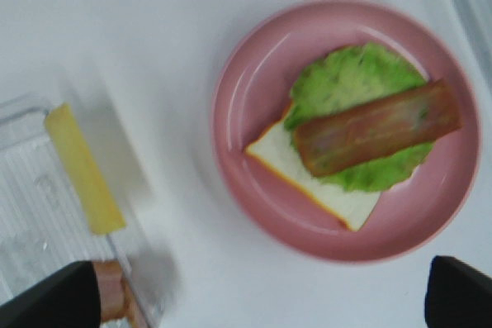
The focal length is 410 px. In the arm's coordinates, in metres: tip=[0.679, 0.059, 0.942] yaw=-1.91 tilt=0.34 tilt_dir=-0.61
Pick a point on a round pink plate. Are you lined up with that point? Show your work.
Round pink plate: pixel (265, 65)
Where the gripper would land: (233, 209)
Offset right in the picture ≈ 0.024 m
Offset up in the picture ≈ 0.116 m
Picture right, in the arm's axes = (cos(yaw), sin(yaw)) = (cos(-1.91), sin(-1.91)) = (-0.333, -0.943)
Picture up, in the arm's axes = (-sin(yaw), cos(yaw)) = (0.943, -0.333)
Move = offset right × picture right + offset up × picture up = 0.024 × (-0.333, -0.943) + 0.116 × (0.943, -0.333) = (0.101, -0.061) m
New position = tip + move = (0.679, 0.059) + (0.101, -0.061) = (0.780, -0.002) m
Length of the move = √(0.101² + (-0.061)²) = 0.118 m
Lined up (within 0.02 m)? 0.118 ≥ 0.02, so no
